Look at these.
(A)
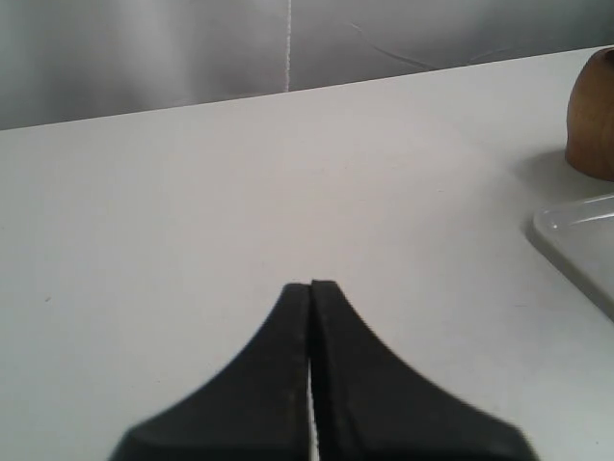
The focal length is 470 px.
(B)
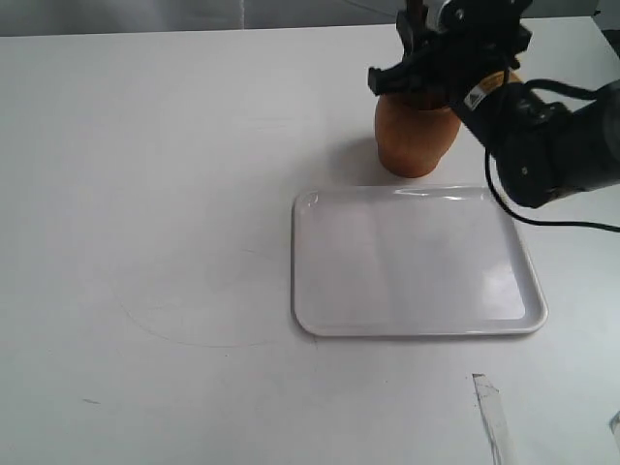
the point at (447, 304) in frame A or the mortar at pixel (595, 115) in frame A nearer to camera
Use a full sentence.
Looking at the point at (447, 304) in frame A and the mortar at pixel (595, 115) in frame A, what sits nearer the lens is the point at (447, 304) in frame A.
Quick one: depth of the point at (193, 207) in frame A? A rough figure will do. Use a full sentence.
The camera is separated from the point at (193, 207) in frame A by 0.48 meters.
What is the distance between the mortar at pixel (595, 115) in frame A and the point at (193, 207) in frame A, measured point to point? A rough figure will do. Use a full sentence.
A straight line from the mortar at pixel (595, 115) in frame A to the point at (193, 207) in frame A would be 0.38 meters long.
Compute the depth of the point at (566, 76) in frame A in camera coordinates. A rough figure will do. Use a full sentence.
Measured from the camera, the point at (566, 76) in frame A is 0.62 meters away.
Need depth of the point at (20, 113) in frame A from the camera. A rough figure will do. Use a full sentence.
The image puts the point at (20, 113) in frame A at a depth of 0.69 meters.
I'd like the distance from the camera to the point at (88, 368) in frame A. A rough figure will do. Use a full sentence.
From the lens, the point at (88, 368) in frame A is about 0.38 meters away.
